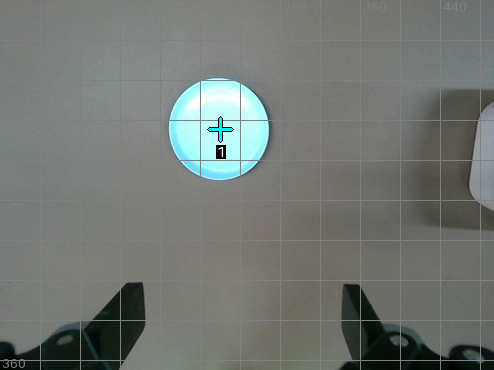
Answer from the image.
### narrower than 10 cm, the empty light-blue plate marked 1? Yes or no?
no

